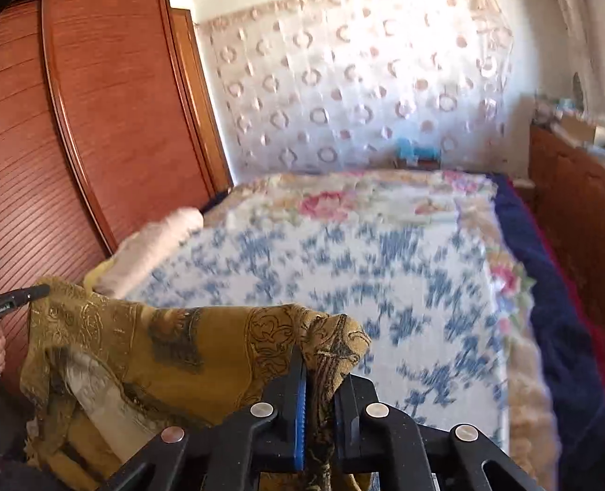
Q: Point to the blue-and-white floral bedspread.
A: [367, 261]
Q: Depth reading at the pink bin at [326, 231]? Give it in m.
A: can't see any pink bin
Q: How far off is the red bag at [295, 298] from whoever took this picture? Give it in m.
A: not in frame
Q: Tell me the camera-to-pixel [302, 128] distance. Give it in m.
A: 2.05
